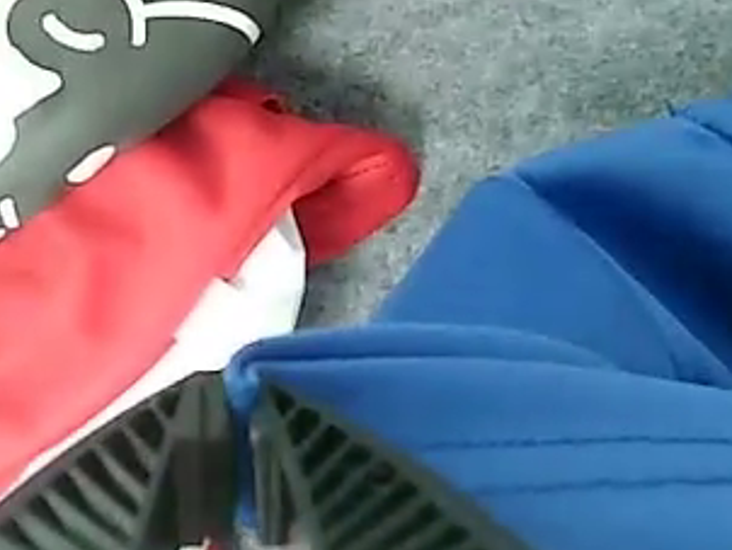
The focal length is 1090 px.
viewer distance to the red shirt at [35, 364] ... 0.211 m
Distance (the red shirt at [35, 364], the spot at pixel [272, 238]) ... 0.053 m
distant one of the spot at pixel [78, 115], the spot at pixel [311, 272] ... the spot at pixel [311, 272]
the spot at pixel [282, 66] farther than the spot at pixel [216, 219] by ... 0.054 m
the spot at pixel [156, 267] depth estimate ... 0.208 m
distance camera to the spot at pixel [272, 238] ... 0.213 m
